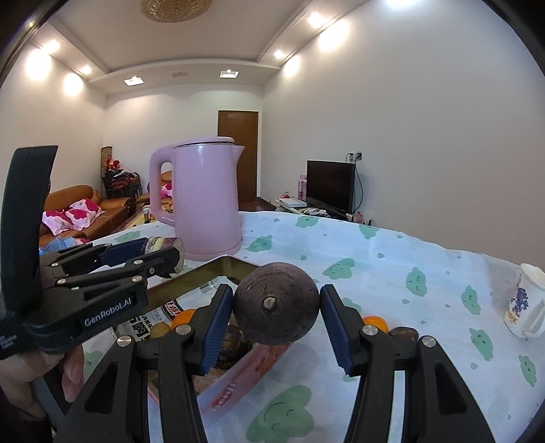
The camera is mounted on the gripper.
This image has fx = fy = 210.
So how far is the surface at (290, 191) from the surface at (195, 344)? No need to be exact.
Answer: ~311 cm
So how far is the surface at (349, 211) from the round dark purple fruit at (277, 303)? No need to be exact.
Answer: ~178 cm
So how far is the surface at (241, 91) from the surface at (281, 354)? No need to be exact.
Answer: ~484 cm
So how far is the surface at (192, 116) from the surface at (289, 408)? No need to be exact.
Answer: ~462 cm
